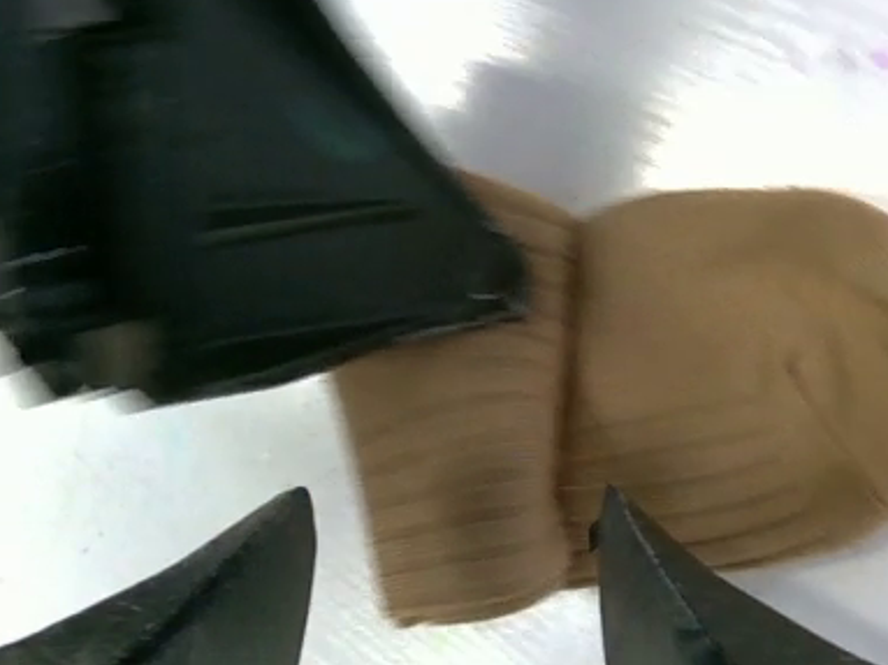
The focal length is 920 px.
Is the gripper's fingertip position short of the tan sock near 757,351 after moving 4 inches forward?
no

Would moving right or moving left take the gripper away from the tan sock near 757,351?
left

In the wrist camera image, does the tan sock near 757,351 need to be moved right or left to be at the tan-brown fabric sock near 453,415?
left

